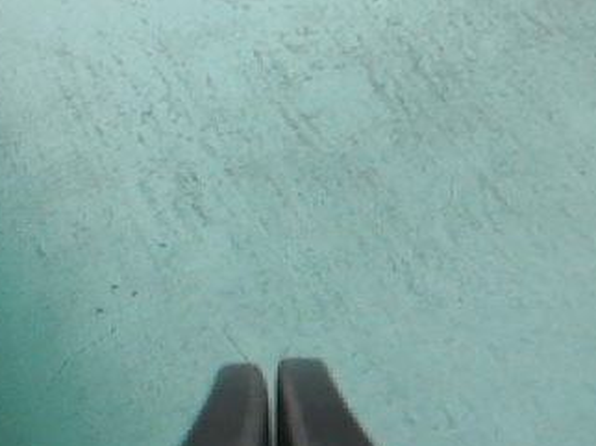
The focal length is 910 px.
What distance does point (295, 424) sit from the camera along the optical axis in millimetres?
99

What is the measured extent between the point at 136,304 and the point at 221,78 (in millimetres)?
151

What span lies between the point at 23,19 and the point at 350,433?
0.510 metres

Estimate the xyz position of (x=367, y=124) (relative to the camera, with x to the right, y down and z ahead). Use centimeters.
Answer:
(3.5, -5.0, 46.4)

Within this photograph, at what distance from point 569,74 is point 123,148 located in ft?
0.762

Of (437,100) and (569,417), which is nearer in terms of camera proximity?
(569,417)

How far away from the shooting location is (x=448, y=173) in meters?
0.437

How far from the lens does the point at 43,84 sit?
511 mm

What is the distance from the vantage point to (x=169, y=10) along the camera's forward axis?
543 mm

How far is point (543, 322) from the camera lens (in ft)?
1.244

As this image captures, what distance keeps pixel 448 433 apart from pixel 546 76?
0.209 meters

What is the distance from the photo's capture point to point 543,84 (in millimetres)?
470

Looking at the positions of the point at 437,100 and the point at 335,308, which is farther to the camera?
the point at 437,100

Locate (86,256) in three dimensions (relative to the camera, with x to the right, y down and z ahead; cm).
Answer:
(-9.9, 1.6, 42.6)

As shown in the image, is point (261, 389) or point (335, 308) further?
point (335, 308)

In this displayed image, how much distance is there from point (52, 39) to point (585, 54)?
30.1 cm

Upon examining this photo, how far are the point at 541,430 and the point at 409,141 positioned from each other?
0.160 m

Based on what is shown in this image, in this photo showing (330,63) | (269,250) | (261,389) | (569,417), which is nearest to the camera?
(261,389)

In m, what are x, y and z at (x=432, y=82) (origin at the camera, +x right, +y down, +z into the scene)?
(0.070, -0.074, 0.479)

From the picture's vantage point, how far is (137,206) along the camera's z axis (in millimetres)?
444

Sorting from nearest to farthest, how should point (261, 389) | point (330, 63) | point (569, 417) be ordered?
1. point (261, 389)
2. point (569, 417)
3. point (330, 63)

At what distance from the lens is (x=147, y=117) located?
48.5 cm

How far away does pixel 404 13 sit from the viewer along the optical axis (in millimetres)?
519
